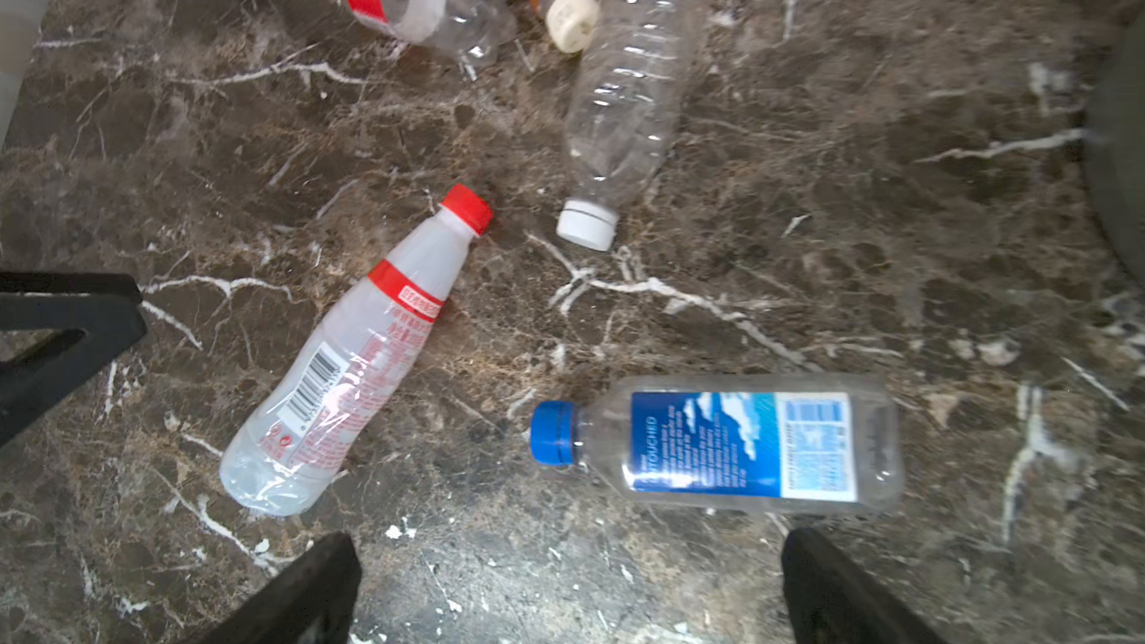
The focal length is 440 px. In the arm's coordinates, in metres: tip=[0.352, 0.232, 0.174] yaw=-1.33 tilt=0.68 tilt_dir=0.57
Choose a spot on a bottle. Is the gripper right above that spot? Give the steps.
Bottle: at (288, 450)
Where the gripper would land: (625, 464)
Gap right in the picture ≈ -0.183 m
Gap up in the picture ≈ 0.001 m
Picture right, in the arm's axes = (cos(yaw), sin(yaw)) = (cos(-1.33), sin(-1.33)) = (0.238, -0.971)
Picture up, in the arm's axes = (-sin(yaw), cos(yaw)) = (0.971, 0.238)
Move = gap right * picture right + gap up * picture up = -0.183 * (0.238, -0.971) + 0.001 * (0.971, 0.238) = (-0.043, 0.178) m
New position = tip + move = (0.352, 0.232) + (-0.043, 0.178) = (0.309, 0.410) m
Length of the move = sqrt((-0.043)^2 + 0.178^2) = 0.183 m
Lined up (within 0.02 m)? 0.183 >= 0.02, so no
